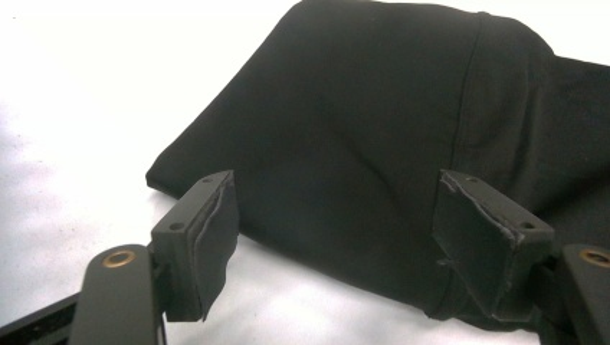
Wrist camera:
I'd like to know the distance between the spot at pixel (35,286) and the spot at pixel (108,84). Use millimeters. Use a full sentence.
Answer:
From the spot at pixel (35,286) to the spot at pixel (108,84) it is 91 mm.
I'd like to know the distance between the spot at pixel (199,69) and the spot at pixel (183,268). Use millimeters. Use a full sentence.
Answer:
From the spot at pixel (199,69) to the spot at pixel (183,268) it is 124 mm.
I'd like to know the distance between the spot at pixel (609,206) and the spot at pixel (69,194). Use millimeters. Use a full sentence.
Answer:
From the spot at pixel (609,206) to the spot at pixel (69,194) it is 262 mm.
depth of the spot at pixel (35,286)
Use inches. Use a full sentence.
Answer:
The distance between the lens and the spot at pixel (35,286) is 4 in.
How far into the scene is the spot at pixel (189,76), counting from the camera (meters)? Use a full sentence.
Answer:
Measured from the camera, the spot at pixel (189,76) is 0.16 m away.
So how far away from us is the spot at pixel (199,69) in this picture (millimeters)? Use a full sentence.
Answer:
The camera is separated from the spot at pixel (199,69) by 161 mm.
